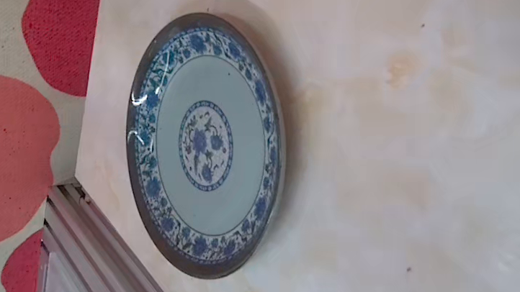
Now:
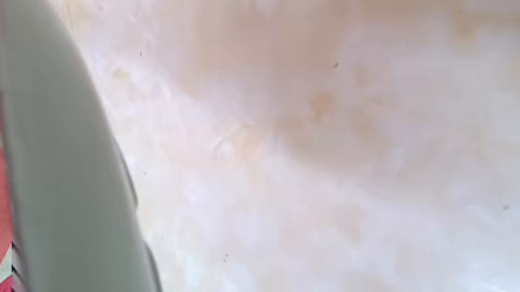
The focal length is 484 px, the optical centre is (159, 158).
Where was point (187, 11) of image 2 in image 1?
out of view
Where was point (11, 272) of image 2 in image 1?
[43, 225]
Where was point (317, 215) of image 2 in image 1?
[381, 181]
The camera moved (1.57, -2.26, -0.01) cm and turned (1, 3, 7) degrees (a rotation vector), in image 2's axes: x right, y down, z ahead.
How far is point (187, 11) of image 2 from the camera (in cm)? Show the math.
Match in image 1: out of view, so can't triangulate
Estimated depth ≈ 26.9 cm
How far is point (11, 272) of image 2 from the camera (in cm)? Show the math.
Match in image 1: (43, 225)
Lens distortion: small, but non-square pixels can throw off triangulation
Estimated depth ≈ 56.7 cm
